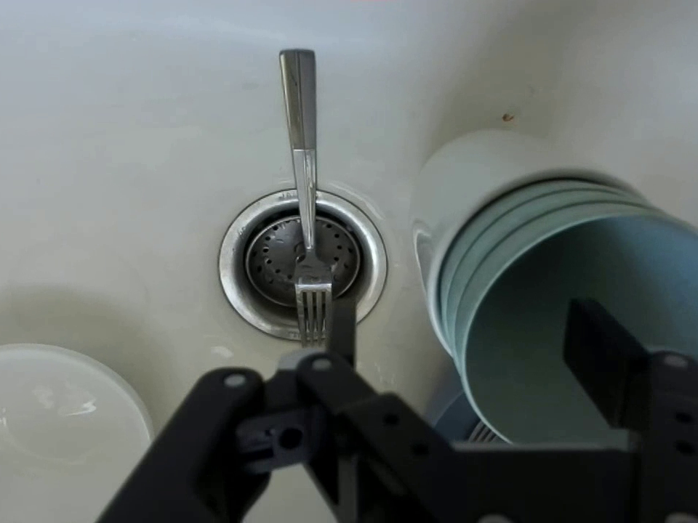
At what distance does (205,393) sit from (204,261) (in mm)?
254

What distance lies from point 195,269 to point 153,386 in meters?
0.097

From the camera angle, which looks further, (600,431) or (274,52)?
(274,52)

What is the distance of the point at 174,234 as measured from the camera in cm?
34.3

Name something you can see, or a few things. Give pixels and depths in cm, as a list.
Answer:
- light blue cup (540,327): 22.7 cm

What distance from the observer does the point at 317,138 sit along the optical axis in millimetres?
325

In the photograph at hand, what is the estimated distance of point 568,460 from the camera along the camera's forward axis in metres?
0.091

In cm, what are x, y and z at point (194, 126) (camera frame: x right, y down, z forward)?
(-9.0, -7.9, 31.6)

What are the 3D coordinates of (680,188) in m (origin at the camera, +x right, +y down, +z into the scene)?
(0.218, -0.048, 0.345)

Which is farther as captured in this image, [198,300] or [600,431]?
[198,300]

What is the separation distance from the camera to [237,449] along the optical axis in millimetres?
104

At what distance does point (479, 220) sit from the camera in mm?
189

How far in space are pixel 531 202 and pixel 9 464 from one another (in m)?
0.369

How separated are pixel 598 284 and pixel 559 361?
0.035 m

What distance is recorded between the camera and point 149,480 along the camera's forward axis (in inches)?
3.42

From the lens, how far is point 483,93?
12.49 inches

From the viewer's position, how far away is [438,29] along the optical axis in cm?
30.2
